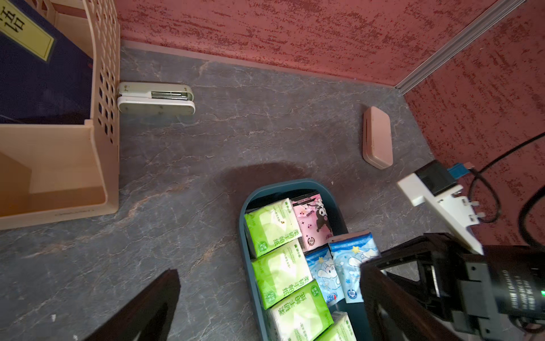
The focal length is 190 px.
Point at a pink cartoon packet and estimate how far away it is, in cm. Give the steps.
Pixel: (309, 209)
Endpoints: (298, 225), (327, 216)
Apparent size = √((327 − 298)² + (225 − 216)²) = 30 px
Physical size ≈ 4.7 cm
Distance = focal length × physical size ÷ apparent size = 190 × 4.7 ÷ 30 = 29.8 cm
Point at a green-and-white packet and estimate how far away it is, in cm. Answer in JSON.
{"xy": [281, 268], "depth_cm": 24.2}
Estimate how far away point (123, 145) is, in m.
0.28
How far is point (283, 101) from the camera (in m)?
0.44
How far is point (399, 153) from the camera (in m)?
0.55
